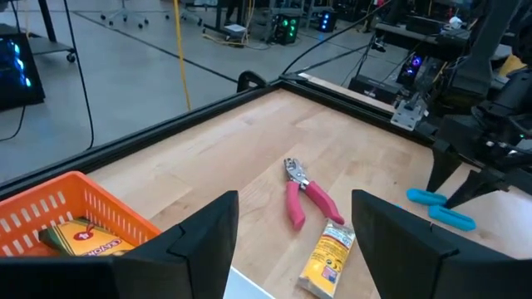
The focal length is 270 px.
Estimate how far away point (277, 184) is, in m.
0.383
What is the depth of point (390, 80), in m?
3.662
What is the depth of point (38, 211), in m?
0.238
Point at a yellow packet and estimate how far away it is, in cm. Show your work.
Position in the image: (318, 279)
Edges: (311, 253), (343, 266)
Size in pixels = sqrt((343 - 311)^2 + (266 - 253)^2) = 35 px
Real size ≈ 3.4 cm
Distance from the camera = focal length * real size / size in pixels = 270 * 3.4 / 35 = 26.2 cm
